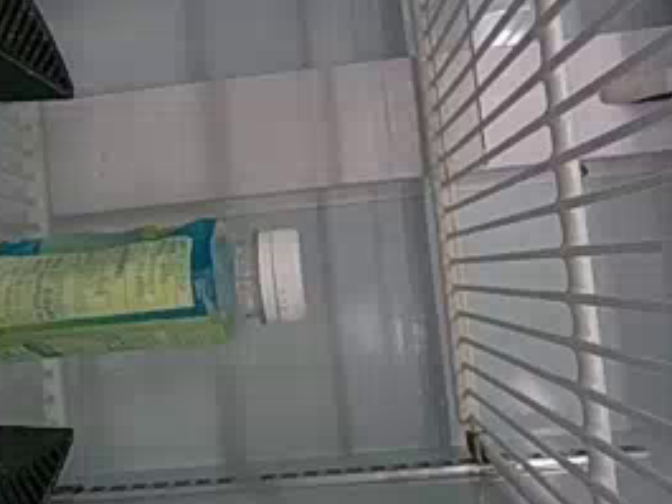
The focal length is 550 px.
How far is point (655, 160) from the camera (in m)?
0.377
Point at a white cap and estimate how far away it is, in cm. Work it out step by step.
Position in the image: (280, 241)
Edges: (276, 232), (285, 320)
Size in the image = sqrt((285 - 276)**2 + (320 - 232)**2) = 88 px
Physical size ~ 3.7 cm
Depth = focal length * physical size / size in the image = 550 * 3.7 / 88 = 23.1 cm
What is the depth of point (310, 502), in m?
0.319
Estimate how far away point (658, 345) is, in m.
0.380
